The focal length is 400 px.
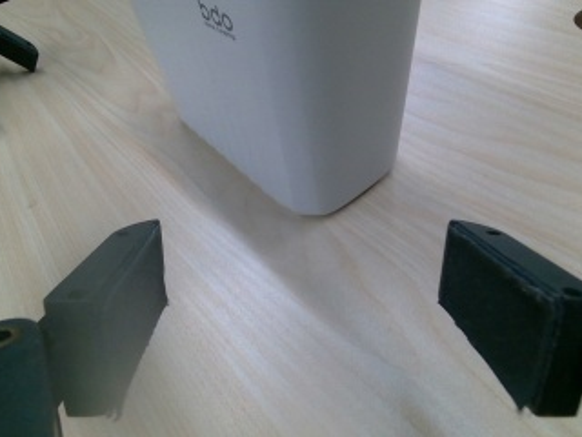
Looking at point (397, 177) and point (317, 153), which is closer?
point (317, 153)

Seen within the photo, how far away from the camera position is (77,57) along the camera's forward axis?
345 mm

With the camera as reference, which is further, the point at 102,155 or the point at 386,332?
the point at 102,155

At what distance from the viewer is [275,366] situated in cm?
15.0

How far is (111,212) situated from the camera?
214 millimetres

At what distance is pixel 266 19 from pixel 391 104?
7.1cm

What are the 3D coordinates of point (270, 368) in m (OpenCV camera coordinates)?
(-0.008, 0.057, 0.149)

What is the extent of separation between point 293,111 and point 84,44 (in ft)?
1.047

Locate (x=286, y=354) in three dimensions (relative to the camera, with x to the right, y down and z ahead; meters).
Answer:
(-0.002, 0.052, 0.152)

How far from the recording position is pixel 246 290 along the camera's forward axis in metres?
0.172

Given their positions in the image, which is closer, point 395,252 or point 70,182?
point 395,252

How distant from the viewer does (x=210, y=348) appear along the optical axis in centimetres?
15.7

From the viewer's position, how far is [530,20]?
0.946 feet

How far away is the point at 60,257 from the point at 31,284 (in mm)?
18

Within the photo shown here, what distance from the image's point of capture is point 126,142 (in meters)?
0.253

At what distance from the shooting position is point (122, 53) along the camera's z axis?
334mm

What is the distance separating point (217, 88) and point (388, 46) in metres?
0.072

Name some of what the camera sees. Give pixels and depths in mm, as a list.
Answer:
- holder (302, 90): 134 mm
